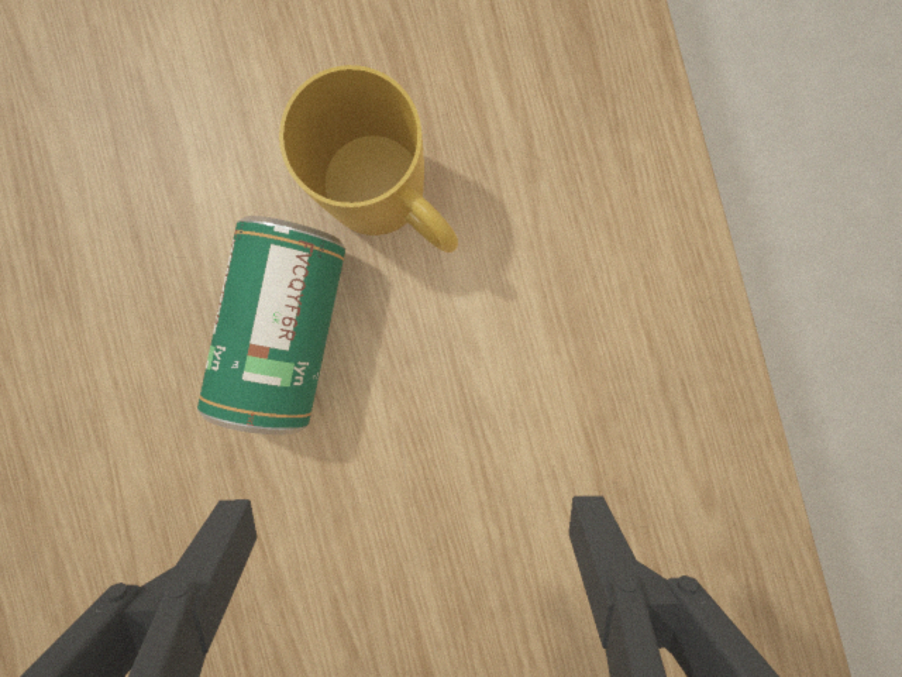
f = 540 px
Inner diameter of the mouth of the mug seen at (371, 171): 70 mm
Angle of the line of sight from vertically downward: 1°
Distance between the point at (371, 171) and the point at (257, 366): 151 mm
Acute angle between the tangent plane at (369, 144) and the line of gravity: 89°
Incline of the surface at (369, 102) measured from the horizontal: 88°
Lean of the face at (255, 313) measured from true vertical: 89°
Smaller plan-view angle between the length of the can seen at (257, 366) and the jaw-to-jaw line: 78°
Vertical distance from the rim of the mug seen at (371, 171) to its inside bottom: 81 mm
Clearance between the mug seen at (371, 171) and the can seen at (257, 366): 10 mm
